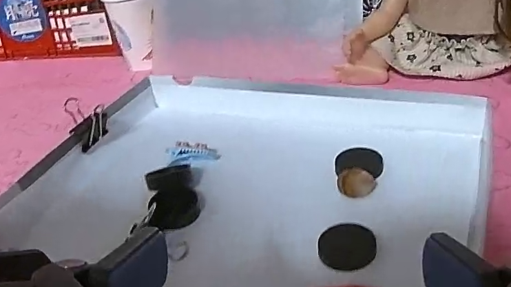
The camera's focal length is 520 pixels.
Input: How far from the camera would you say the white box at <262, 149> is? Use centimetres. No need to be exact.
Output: 38 centimetres
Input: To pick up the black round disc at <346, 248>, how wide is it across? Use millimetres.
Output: 33 millimetres
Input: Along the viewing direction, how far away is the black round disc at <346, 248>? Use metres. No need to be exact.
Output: 0.28 metres
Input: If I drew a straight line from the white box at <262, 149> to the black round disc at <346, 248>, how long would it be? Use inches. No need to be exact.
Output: 5 inches
